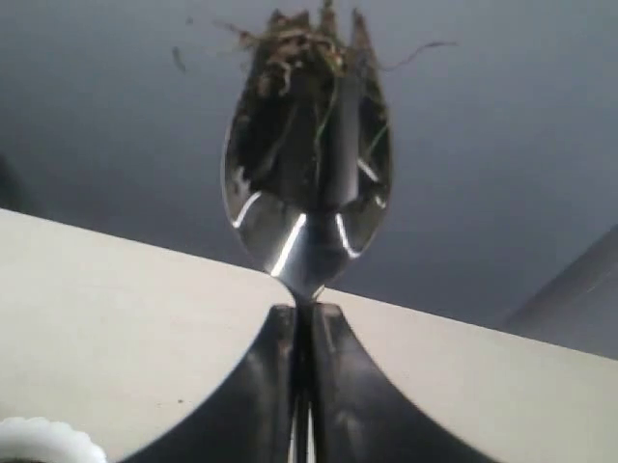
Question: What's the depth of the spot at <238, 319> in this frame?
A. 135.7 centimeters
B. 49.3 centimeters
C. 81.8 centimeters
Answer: B

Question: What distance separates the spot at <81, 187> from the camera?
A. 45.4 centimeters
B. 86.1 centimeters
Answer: B

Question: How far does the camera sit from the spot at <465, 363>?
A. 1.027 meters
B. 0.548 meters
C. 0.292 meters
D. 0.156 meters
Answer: B

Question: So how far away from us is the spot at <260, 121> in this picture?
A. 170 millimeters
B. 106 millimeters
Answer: B

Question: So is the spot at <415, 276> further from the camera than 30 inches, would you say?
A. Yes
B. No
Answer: A

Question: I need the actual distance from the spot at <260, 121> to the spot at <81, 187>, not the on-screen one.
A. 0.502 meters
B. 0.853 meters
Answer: B

